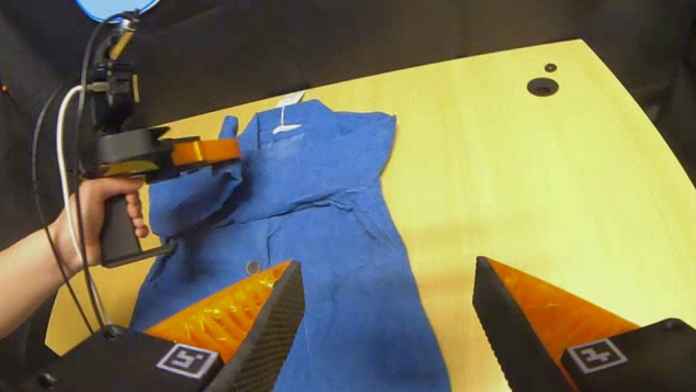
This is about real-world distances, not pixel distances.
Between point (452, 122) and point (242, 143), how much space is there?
0.41 metres

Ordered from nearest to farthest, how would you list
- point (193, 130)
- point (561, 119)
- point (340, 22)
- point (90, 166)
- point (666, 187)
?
point (90, 166) < point (666, 187) < point (561, 119) < point (340, 22) < point (193, 130)

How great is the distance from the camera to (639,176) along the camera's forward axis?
0.32 m

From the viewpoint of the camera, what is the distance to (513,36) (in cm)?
54.5

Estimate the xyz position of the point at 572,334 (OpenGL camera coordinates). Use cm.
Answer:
(6.5, -5.2, -8.4)

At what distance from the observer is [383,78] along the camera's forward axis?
66.4cm

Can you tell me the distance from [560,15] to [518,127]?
0.965ft

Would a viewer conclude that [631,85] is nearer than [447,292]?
No

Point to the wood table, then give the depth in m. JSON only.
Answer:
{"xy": [583, 190], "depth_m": 0.352}

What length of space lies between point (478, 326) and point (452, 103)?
399mm

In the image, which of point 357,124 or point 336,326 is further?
point 357,124

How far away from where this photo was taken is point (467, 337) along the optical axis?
12.14 inches

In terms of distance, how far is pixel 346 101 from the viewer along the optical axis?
25.94 inches

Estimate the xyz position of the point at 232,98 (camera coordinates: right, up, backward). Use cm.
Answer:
(-28.6, 25.7, -78.9)

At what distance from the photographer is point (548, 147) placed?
0.41m

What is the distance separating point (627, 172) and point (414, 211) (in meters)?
0.28

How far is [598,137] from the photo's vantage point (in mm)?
384

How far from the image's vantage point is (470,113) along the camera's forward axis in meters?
0.51
